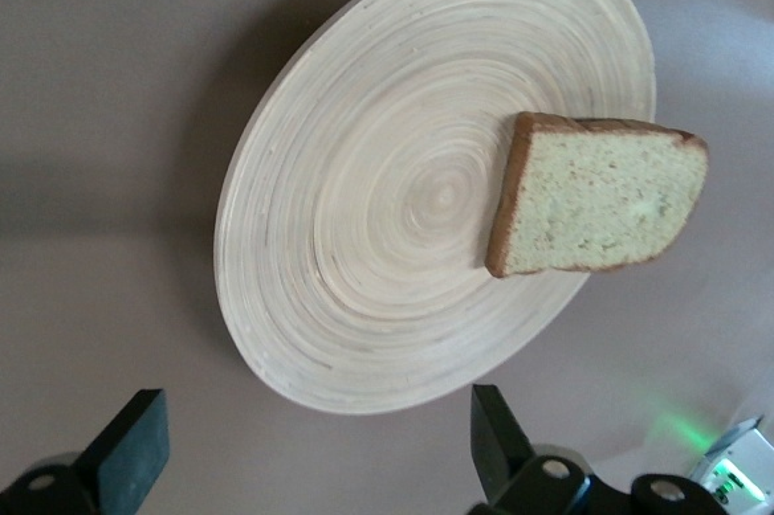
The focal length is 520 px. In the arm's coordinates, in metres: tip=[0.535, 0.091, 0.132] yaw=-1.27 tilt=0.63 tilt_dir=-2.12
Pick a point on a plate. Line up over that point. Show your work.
Plate: at (363, 306)
Going straight down, the gripper lands at: (239, 237)
Gap right in the image: about 0.077 m
Gap up in the image: about -0.093 m
Image right, in the arm's axes = (cos(yaw), sin(yaw)) = (cos(-1.27), sin(-1.27)) = (0.296, -0.955)
Image up, in the arm's axes = (-sin(yaw), cos(yaw)) = (0.955, 0.296)
Move = gap right * image right + gap up * image up = 0.077 * (0.296, -0.955) + (-0.093) * (0.955, 0.296) = (-0.066, -0.101) m
New position = tip + move = (0.535, 0.091) + (-0.066, -0.101) = (0.469, -0.010) m
Distance to move = sqrt((-0.066)^2 + (-0.101)^2) = 0.121 m
Already lined up (within 0.02 m)? 0.121 >= 0.02, so no
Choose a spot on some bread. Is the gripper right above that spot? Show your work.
Bread: at (598, 196)
Going straight down, the gripper lands at: (239, 237)
Gap right in the image: about 0.237 m
Gap up in the image: about -0.037 m (measured in the arm's xy plane; from this camera angle, the point appears above the landing spot)
Image right, in the arm's axes = (cos(yaw), sin(yaw)) = (cos(-1.27), sin(-1.27)) = (0.296, -0.955)
Image up, in the arm's axes = (-sin(yaw), cos(yaw)) = (0.955, 0.296)
Move = gap right * image right + gap up * image up = 0.237 * (0.296, -0.955) + (-0.037) * (0.955, 0.296) = (0.035, -0.237) m
New position = tip + move = (0.535, 0.091) + (0.035, -0.237) = (0.570, -0.146) m
Distance to move = sqrt(0.035^2 + (-0.237)^2) = 0.240 m
Lined up (within 0.02 m)? 0.240 >= 0.02, so no
